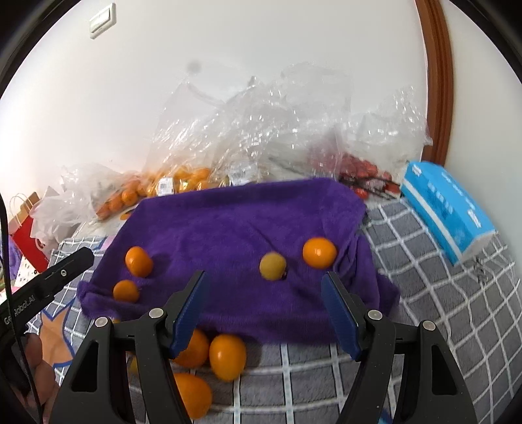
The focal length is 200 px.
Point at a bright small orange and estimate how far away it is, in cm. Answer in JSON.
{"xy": [319, 252], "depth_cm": 19.2}
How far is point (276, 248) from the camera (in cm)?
23.5
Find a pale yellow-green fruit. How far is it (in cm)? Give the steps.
Position in the image: (272, 266)
Endpoints: (269, 280), (275, 252)
Size in the image = √((275 − 269)² + (280 − 252)²) = 29 px
Actual size ≈ 2.9 cm
Depth = focal length × actual size ÷ size in the image = 200 × 2.9 ÷ 29 = 20.0 cm
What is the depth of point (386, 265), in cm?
19.4
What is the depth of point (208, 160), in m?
0.356
